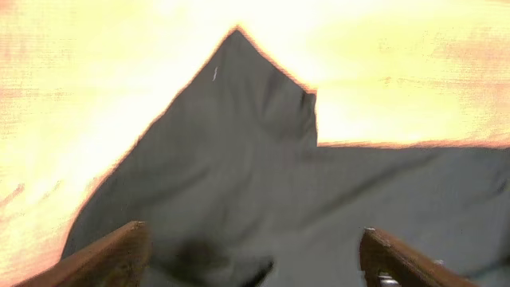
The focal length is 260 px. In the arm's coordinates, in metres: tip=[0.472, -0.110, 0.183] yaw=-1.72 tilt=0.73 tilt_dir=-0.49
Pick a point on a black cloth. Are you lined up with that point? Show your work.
Black cloth: at (239, 143)
Going straight down, the gripper lands at: (202, 213)
Offset right in the image ≈ 0.038 m
Offset up in the image ≈ 0.077 m
Image right, in the arm's axes = (cos(yaw), sin(yaw)) = (cos(-1.72), sin(-1.72)) = (-0.149, -0.989)
Image up, in the arm's axes = (-sin(yaw), cos(yaw)) = (0.989, -0.149)
Move = offset right · image right + offset up · image up = 0.038 · (-0.149, -0.989) + 0.077 · (0.989, -0.149) = (0.070, -0.049) m
New position = tip + move = (0.472, -0.110) + (0.070, -0.049) = (0.542, -0.159) m
Length of the move = √(0.070² + (-0.049)²) = 0.085 m
Lined up (within 0.02 m)? 0.085 ≥ 0.02, so no
